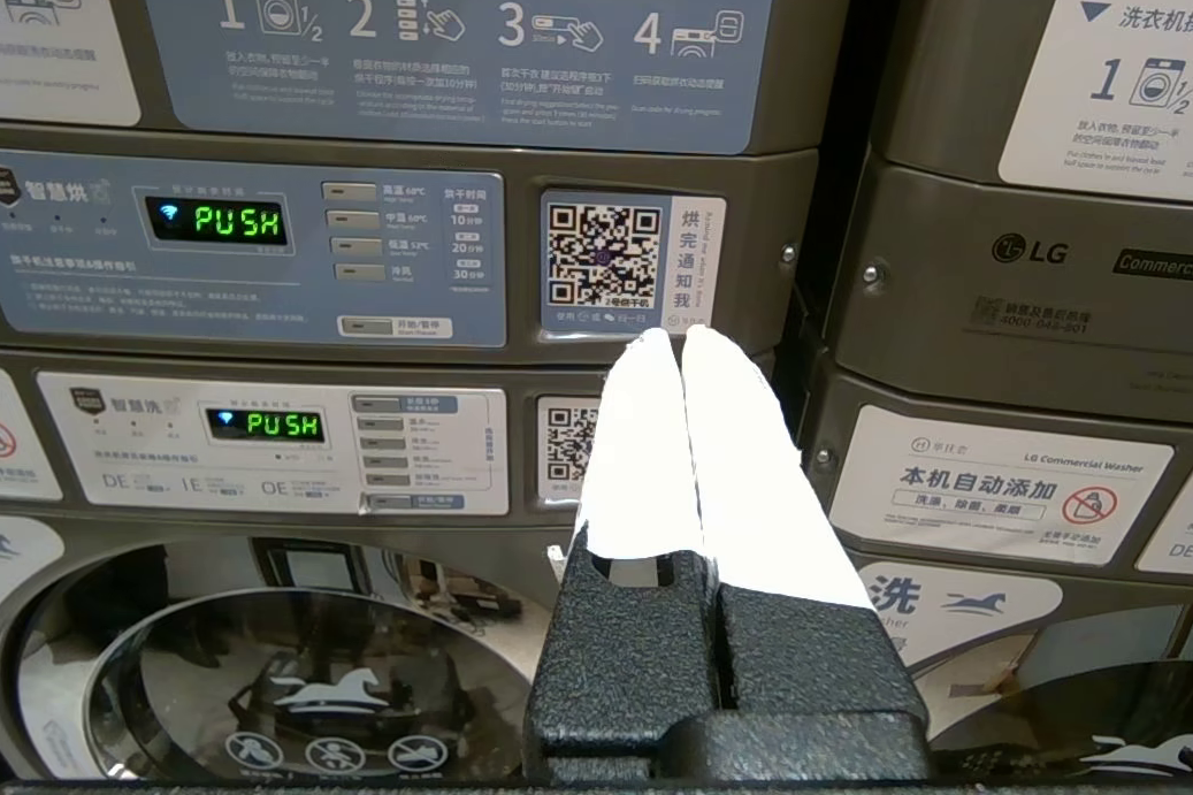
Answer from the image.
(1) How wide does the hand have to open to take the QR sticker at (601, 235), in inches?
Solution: About 2.4 inches.
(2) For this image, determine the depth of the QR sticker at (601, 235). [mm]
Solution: About 407 millimeters.
